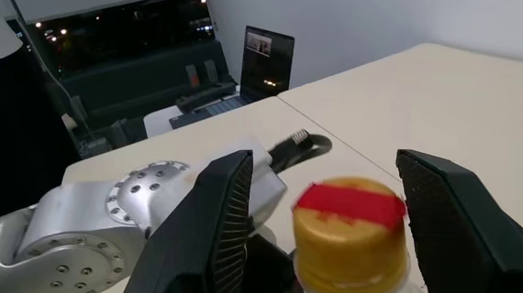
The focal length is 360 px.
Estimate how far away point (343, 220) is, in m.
0.082
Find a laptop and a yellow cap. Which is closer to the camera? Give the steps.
Laptop: pixel (268, 53), depth: about 95.0 cm
Yellow cap: pixel (350, 260), depth: about 7.7 cm
Comparison: 7.7 < 95.0
Answer: yellow cap
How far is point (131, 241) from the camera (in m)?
0.199
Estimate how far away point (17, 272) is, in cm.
19.0
